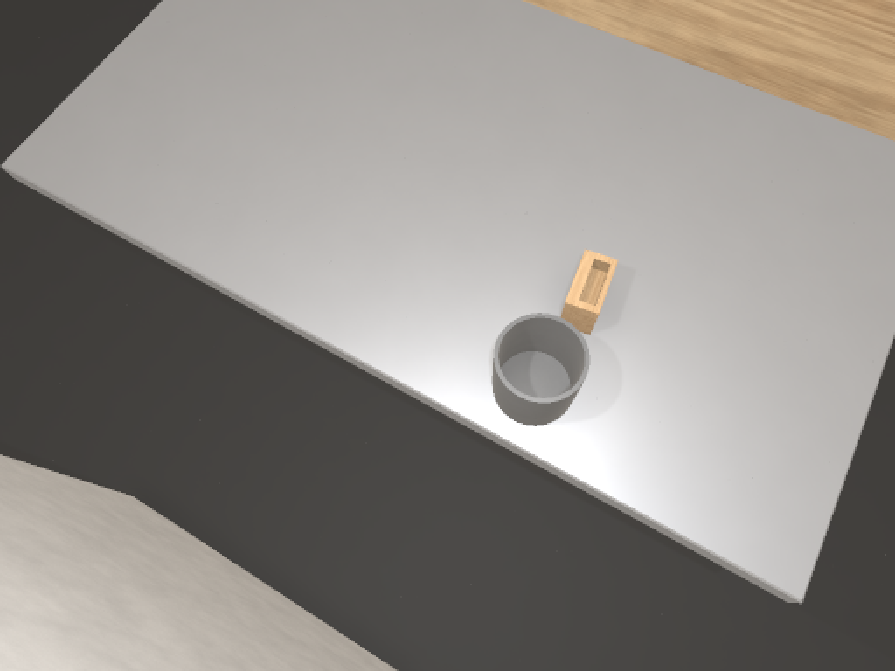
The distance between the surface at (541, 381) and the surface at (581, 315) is 3.2 in.
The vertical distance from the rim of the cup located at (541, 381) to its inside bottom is 3.4 in.
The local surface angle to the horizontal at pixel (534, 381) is 0°.
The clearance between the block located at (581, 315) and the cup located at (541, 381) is 1.3 in.
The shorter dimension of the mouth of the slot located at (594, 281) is 0.7 in.
